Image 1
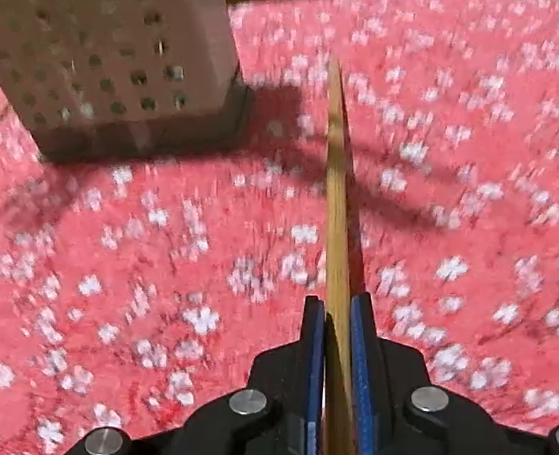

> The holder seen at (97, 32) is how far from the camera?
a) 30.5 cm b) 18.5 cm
b
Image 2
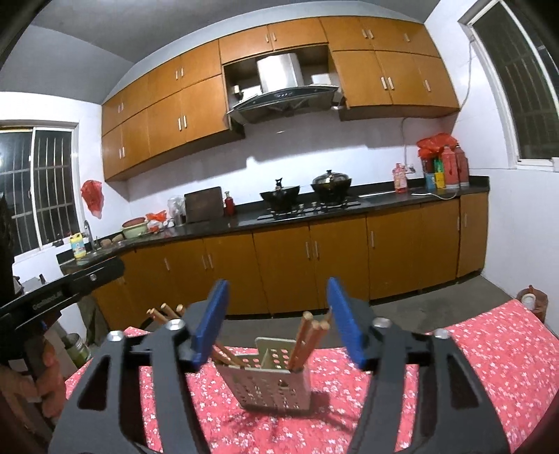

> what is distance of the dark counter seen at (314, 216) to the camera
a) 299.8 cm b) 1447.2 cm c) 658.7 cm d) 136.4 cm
d
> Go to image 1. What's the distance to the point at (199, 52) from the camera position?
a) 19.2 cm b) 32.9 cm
a
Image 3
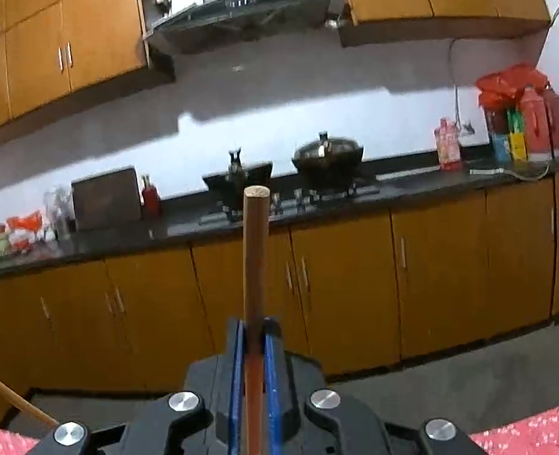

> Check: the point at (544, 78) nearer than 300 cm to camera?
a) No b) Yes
b
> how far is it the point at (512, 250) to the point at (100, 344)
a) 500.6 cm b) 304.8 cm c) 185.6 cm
c
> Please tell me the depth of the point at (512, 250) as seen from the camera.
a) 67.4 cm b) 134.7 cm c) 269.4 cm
b
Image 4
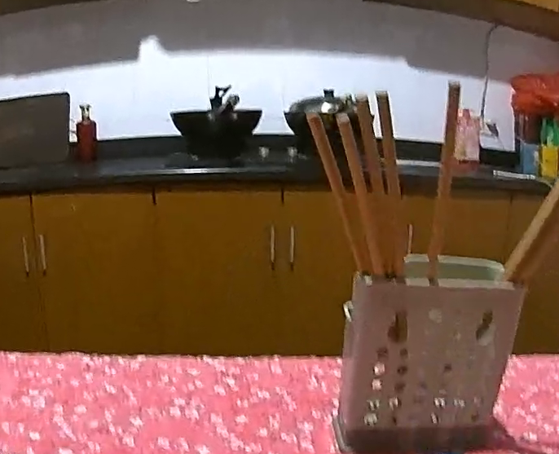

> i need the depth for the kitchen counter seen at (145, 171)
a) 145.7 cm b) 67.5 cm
a
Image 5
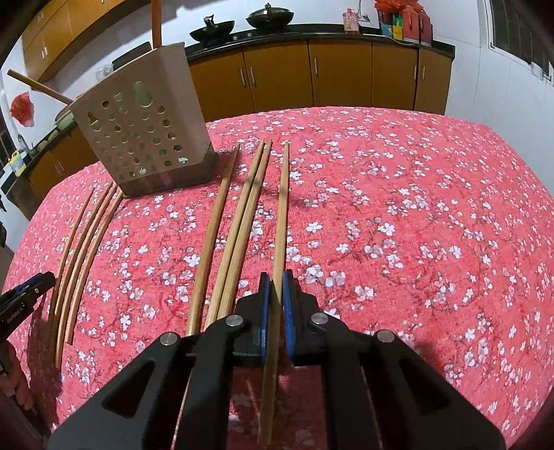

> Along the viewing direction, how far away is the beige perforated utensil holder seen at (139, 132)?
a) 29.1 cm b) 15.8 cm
b
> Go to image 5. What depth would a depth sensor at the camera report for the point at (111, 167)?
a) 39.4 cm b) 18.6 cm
b
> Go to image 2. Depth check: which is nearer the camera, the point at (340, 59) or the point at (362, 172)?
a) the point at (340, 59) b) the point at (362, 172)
a
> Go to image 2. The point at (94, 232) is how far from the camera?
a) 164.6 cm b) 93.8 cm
a
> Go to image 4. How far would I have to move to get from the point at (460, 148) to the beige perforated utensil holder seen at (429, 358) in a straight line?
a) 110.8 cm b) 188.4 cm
b
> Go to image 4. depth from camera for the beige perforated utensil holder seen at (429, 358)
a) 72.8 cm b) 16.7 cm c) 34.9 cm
c
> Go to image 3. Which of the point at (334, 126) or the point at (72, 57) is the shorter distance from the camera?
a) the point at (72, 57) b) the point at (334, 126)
a
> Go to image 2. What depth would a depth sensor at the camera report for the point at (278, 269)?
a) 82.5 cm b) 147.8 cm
b
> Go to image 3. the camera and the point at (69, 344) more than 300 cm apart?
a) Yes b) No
b
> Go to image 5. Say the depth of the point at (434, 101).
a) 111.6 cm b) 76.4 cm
a
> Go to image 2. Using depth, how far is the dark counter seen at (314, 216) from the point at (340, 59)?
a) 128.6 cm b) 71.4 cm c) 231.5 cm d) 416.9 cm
a
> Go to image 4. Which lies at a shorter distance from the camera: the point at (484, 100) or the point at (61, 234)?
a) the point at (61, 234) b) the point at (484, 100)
a
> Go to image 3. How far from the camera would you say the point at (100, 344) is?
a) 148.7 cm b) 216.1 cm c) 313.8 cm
a
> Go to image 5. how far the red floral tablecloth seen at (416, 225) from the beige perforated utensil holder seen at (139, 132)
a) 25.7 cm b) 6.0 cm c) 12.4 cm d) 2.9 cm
a
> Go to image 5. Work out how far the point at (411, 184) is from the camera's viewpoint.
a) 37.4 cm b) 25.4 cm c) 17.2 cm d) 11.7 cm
c
